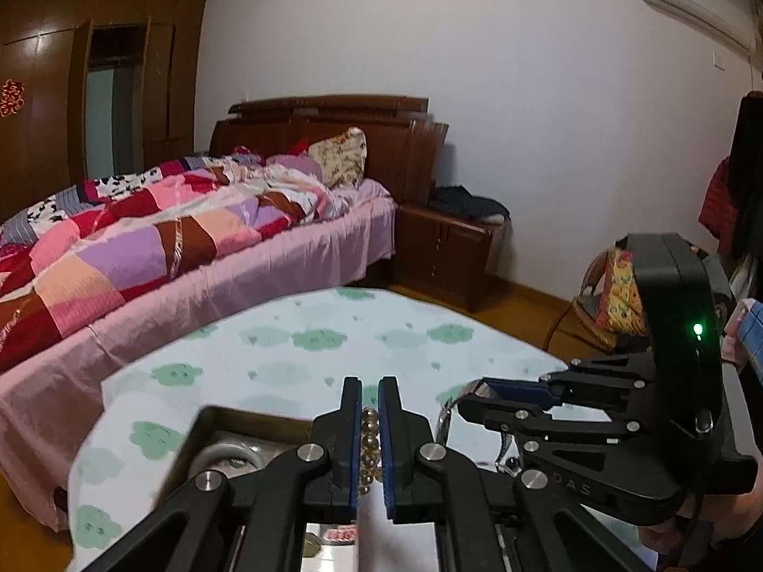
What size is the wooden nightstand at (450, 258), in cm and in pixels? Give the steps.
Real size ≈ 49.1 cm
Edges: (395, 244), (485, 268)
Size in the image = √((485 − 395)² + (268 − 244)²) = 93 px
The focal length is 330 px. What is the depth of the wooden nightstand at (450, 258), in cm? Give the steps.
Depth = focal length × real size / size in the image = 330 × 49.1 / 93 = 174.2 cm
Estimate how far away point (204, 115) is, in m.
2.69
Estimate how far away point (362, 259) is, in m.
1.53
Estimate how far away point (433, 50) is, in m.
1.52
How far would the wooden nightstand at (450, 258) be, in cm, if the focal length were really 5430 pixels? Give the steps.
Depth = focal length × real size / size in the image = 5430 × 49.1 / 93 = 2866.8 cm
